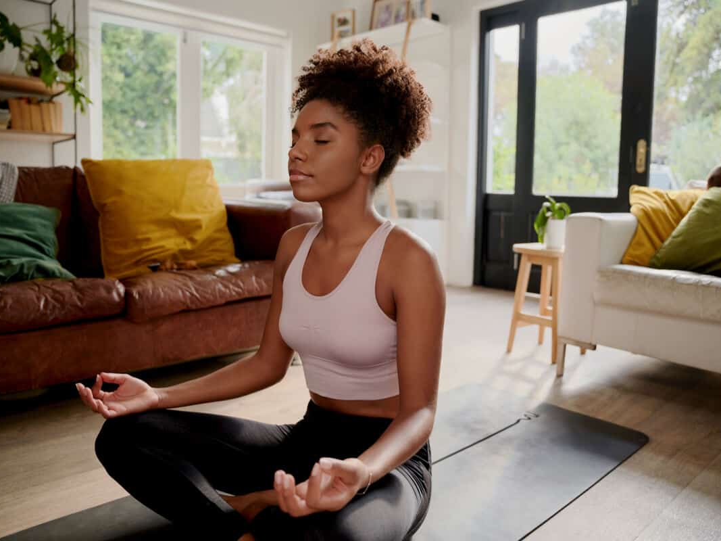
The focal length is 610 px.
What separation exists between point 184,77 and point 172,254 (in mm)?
2632

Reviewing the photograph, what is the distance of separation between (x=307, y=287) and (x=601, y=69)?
11.9 feet

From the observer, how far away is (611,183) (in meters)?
4.02

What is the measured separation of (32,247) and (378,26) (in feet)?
12.0

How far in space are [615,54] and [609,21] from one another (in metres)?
0.22

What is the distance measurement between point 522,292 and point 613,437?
1060 millimetres

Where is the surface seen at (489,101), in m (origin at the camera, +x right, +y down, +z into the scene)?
(0.99, -1.29, 4.67)

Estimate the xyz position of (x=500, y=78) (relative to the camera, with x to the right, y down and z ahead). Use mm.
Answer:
(1055, -1450, 4589)

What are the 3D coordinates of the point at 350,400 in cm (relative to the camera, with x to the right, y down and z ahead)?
(-2, 23, 107)

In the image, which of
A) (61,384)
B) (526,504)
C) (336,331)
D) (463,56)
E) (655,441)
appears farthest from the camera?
(463,56)

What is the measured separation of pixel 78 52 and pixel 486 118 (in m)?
2.91

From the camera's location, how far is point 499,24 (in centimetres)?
455

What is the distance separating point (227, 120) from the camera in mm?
5093

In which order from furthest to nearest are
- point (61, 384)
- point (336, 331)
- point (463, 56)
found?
point (463, 56)
point (61, 384)
point (336, 331)

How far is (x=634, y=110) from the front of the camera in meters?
3.82

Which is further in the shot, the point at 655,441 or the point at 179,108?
the point at 179,108

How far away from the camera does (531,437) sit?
1850mm

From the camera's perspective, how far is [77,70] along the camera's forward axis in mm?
4079

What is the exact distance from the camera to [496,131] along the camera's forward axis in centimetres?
467

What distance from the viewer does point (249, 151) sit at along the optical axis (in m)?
5.27

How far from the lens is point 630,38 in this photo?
379cm

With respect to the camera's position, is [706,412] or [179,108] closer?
[706,412]

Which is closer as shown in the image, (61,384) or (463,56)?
(61,384)
